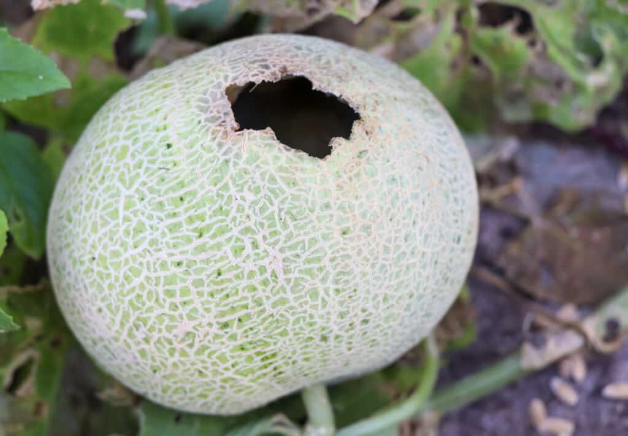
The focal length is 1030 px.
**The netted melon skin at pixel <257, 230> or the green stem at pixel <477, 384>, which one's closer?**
The netted melon skin.

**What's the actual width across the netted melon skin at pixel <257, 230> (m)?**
0.141 m.

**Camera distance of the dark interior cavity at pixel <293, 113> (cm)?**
36.9 cm.

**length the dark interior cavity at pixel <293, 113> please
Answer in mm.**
46 mm.

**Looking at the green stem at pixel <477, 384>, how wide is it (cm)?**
1.0 cm.

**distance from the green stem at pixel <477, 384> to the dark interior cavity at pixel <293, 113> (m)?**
0.147 m.

